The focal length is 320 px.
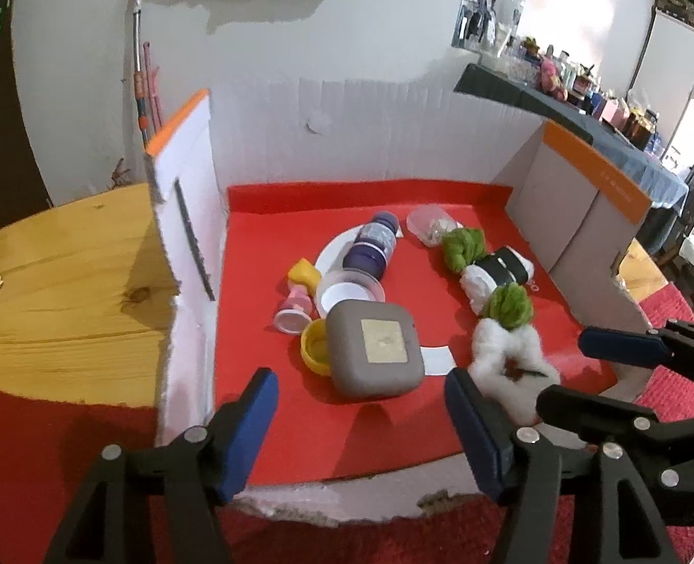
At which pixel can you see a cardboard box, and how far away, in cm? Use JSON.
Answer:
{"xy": [340, 127], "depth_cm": 20.6}

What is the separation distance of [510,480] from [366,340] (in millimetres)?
93

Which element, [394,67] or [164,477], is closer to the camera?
[164,477]

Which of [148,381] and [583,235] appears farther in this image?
[583,235]

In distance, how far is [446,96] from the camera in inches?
7.96

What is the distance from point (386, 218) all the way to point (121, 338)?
0.20m

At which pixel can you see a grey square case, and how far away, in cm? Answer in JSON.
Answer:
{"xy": [374, 348], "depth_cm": 14.2}

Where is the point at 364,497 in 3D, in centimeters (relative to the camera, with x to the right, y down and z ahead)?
(0.6, 8.7, 10.5)

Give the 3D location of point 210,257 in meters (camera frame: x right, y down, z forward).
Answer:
(-0.088, -0.016, 0.188)

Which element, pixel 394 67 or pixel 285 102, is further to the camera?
pixel 394 67

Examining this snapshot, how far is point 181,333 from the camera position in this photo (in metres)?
0.13

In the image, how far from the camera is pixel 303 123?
19.6 cm

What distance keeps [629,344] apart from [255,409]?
0.601 ft

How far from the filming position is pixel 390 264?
0.727ft

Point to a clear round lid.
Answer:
(345, 291)

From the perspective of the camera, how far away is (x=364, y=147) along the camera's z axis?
0.22 metres

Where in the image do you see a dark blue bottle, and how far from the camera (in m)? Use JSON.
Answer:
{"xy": [373, 250], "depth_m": 0.192}

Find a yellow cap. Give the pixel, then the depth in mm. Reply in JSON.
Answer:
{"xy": [315, 345], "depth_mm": 164}

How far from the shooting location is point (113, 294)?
18.9 cm

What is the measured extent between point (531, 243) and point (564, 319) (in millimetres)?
83

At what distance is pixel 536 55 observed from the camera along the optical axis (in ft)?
2.85

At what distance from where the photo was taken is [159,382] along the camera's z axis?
15.2 cm
